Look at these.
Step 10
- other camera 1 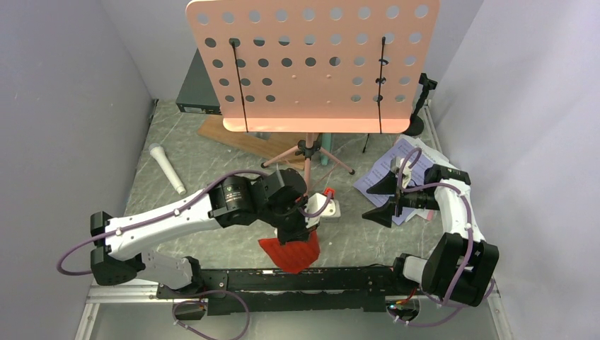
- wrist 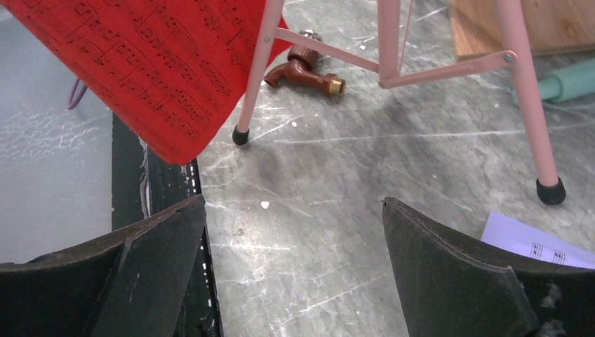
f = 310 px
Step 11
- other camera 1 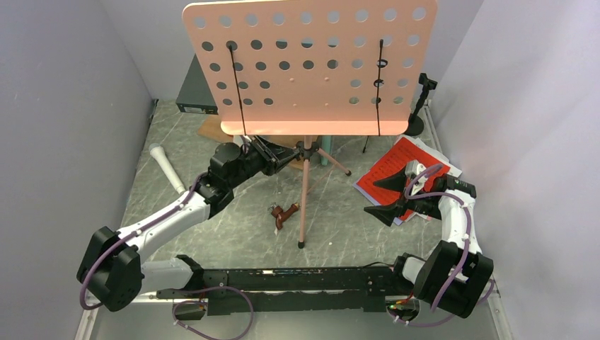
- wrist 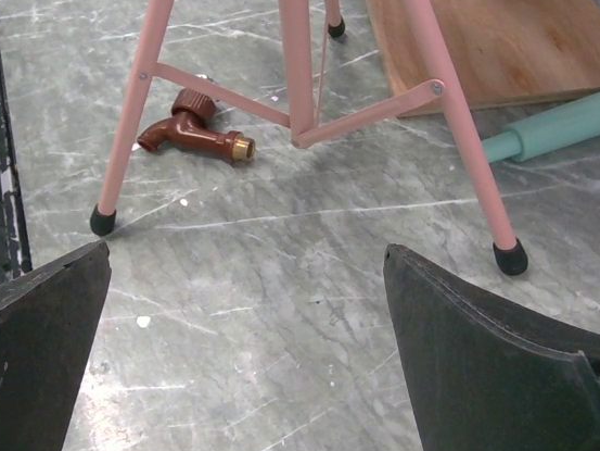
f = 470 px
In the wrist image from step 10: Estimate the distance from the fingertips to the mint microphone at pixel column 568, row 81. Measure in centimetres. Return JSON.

{"answer_cm": 31.5}

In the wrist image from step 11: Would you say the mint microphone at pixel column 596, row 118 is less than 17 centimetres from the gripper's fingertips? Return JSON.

{"answer": false}

